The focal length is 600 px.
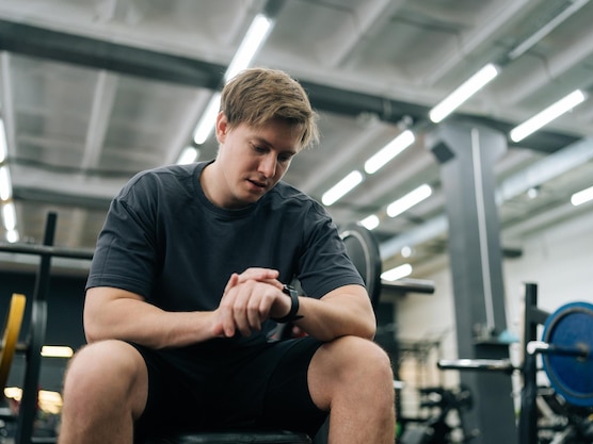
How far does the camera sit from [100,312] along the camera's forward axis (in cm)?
102

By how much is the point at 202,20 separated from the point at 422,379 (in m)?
8.20

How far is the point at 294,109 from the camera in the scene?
121 centimetres

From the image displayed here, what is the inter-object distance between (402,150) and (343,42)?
5.63 ft

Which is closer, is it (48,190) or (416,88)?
(416,88)

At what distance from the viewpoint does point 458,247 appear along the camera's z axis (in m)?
5.56

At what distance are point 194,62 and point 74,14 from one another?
971 mm

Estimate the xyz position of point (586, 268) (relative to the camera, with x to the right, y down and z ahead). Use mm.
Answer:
(3987, 646, 8348)

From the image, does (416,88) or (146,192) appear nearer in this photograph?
(146,192)

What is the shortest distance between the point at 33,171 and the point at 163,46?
3.73 m

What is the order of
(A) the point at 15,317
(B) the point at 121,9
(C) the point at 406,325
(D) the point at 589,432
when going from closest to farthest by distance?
(A) the point at 15,317, (D) the point at 589,432, (B) the point at 121,9, (C) the point at 406,325

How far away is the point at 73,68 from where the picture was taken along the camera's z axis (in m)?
5.33

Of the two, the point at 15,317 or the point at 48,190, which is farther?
the point at 48,190

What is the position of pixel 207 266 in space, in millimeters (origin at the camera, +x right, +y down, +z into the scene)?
(-175, 88, 1186)

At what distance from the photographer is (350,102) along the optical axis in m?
5.37

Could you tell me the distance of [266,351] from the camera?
3.81 feet

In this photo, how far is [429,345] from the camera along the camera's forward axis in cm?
1011

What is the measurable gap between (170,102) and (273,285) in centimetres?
528

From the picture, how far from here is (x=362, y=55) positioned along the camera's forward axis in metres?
5.25

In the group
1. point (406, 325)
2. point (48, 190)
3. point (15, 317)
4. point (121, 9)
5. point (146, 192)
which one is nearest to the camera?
point (146, 192)

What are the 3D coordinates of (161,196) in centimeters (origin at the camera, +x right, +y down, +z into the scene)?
(-27, -5, 120)

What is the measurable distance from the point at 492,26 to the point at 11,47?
3662 mm

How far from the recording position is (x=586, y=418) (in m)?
4.12
